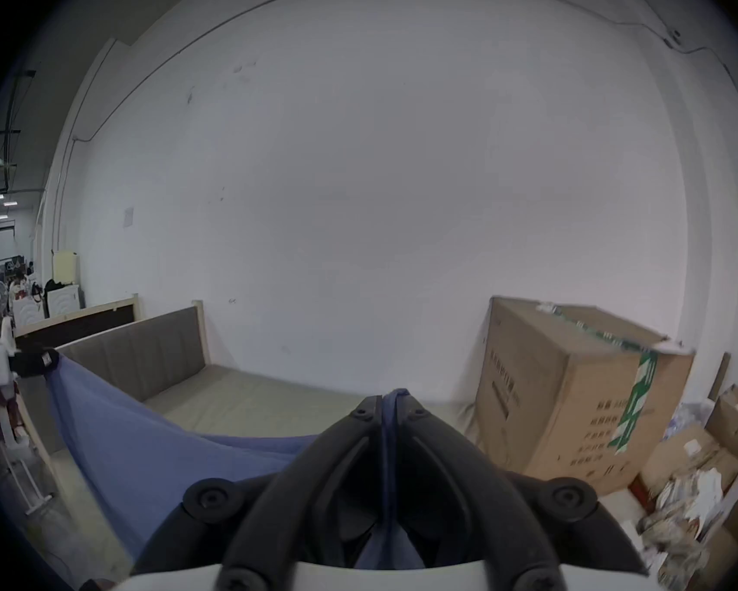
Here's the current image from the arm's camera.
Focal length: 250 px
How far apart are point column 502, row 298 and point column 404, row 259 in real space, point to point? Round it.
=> about 0.44 meters
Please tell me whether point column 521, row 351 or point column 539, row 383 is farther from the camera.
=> point column 521, row 351
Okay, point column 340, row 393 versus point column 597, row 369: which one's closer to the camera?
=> point column 597, row 369
